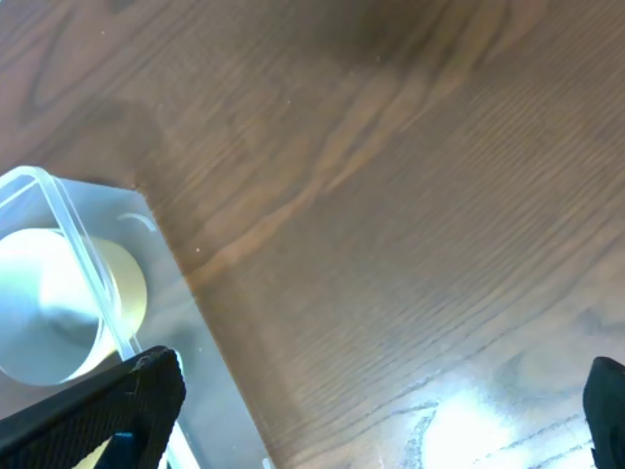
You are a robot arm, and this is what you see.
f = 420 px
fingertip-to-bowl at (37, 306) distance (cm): 39.7
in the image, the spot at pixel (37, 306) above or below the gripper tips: above
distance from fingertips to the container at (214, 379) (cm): 31.4
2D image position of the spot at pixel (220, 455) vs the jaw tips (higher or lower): lower
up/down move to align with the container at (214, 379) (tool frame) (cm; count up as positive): -19.3
